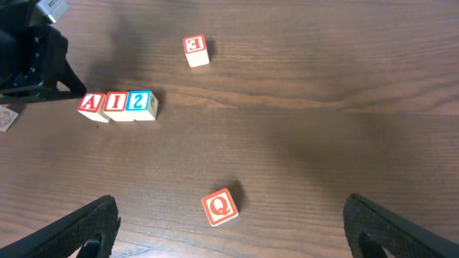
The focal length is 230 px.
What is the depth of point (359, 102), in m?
0.303
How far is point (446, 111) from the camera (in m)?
0.288
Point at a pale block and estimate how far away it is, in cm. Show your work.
Pixel: (142, 101)
Endpoints: (127, 105), (158, 105)
Size in pixels = 158 - 127 = 31 px
Real size ≈ 3.9 cm
Depth = focal length · real size / size in pixels = 230 · 3.9 / 31 = 28.9 cm
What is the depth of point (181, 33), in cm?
37.7
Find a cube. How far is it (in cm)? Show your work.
Pixel: (195, 46)
Endpoints: (185, 53), (207, 48)
Size in pixels = √((207 - 185)² + (53 - 48)²) = 23 px
Real size ≈ 3.1 cm
Depth = focal length · real size / size in pixels = 230 · 3.1 / 23 = 31.0 cm
